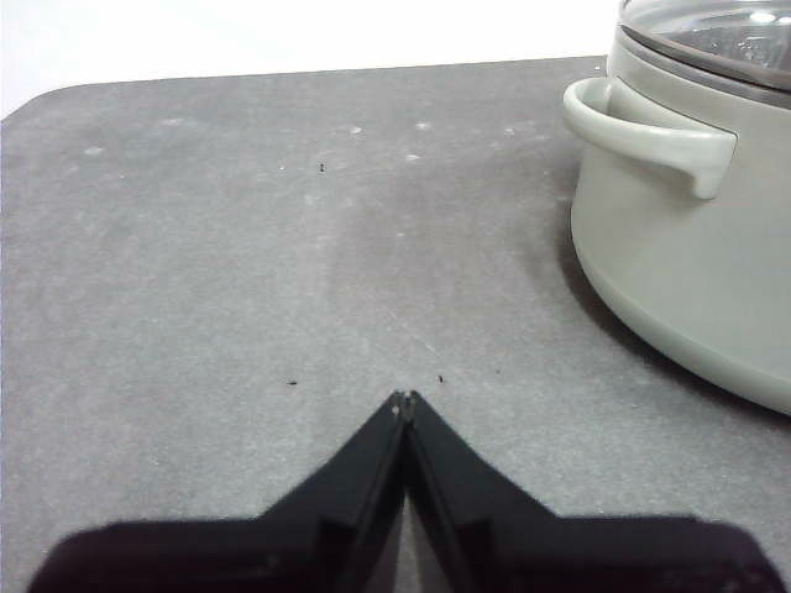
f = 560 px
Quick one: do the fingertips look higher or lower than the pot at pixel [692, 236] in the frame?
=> lower
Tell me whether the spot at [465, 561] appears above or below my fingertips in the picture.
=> below
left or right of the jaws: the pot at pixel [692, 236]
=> right
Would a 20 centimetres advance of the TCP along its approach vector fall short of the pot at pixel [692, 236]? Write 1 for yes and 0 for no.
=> 0
